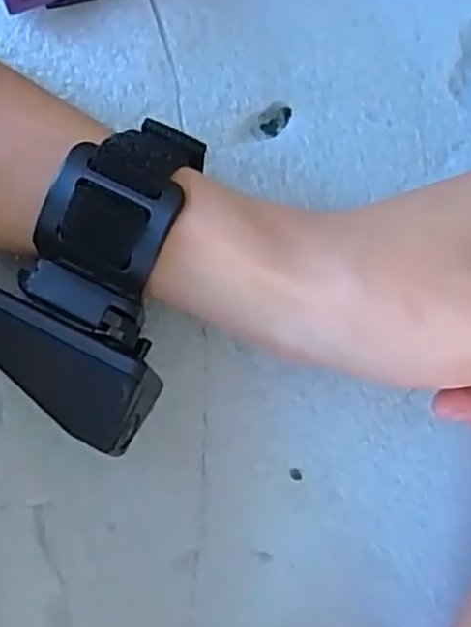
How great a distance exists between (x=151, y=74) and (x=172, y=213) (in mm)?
95

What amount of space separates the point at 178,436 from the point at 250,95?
0.127m

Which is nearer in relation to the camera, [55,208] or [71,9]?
[55,208]

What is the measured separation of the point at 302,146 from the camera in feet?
0.864

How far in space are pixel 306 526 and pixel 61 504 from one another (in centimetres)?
8.0

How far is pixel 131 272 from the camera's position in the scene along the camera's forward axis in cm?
19.7

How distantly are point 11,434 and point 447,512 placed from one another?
0.146 meters

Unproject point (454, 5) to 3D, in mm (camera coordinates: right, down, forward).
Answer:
(85, -121, 273)

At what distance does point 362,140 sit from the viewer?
10.50 inches

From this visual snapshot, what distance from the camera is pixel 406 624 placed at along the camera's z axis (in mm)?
245

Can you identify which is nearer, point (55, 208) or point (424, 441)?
point (55, 208)

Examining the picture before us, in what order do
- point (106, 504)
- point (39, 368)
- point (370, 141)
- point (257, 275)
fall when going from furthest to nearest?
point (370, 141)
point (106, 504)
point (39, 368)
point (257, 275)

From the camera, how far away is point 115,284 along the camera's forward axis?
0.679 ft

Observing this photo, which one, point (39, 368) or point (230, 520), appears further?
point (230, 520)

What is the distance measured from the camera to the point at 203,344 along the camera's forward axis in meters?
0.253

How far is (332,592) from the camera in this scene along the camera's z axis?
0.246m

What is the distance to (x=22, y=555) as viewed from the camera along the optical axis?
0.238 meters

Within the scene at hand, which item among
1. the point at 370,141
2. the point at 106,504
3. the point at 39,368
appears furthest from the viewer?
the point at 370,141

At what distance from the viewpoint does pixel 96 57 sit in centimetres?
26.1

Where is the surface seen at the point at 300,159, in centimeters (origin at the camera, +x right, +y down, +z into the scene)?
(2.4, -5.8, 26.4)

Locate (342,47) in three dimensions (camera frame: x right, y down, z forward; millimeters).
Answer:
(41, -103, 270)

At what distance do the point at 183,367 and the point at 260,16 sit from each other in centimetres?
13.8

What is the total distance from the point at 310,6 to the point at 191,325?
5.26 inches
